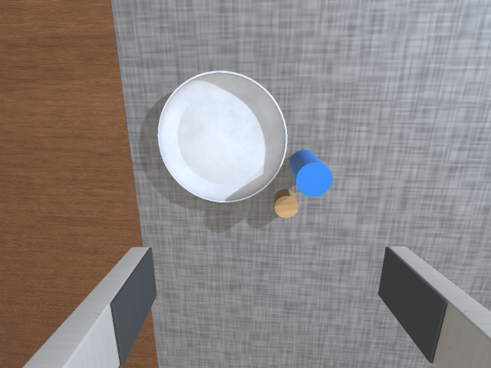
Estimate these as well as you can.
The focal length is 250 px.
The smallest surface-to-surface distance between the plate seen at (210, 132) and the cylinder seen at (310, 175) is 0.01 m.
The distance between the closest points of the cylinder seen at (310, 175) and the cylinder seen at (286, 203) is 0.02 m.
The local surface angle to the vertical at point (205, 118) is 90 deg.
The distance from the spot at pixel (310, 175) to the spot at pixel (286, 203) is 0.07 m.
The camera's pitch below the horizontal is 73 deg.
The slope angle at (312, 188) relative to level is 0 deg.
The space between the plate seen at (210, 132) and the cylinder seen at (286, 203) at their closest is 0.02 m.
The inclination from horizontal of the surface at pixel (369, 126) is 0 deg.
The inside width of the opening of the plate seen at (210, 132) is 0.14 m.
